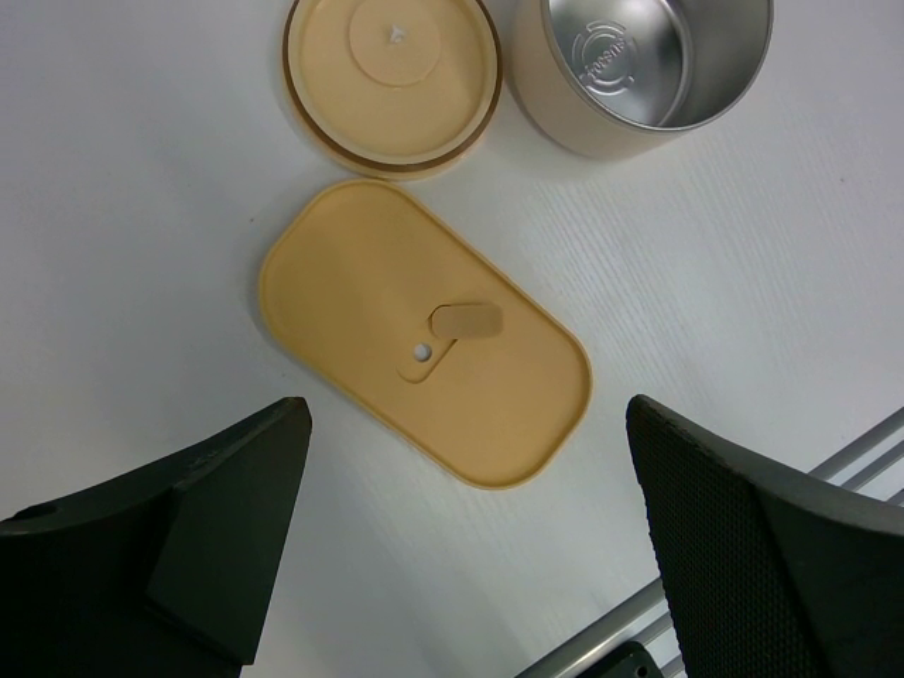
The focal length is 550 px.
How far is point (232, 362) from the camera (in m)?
0.283
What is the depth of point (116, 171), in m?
0.267
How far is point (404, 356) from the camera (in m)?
0.296
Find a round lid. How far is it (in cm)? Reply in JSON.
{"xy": [393, 78], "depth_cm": 28.1}
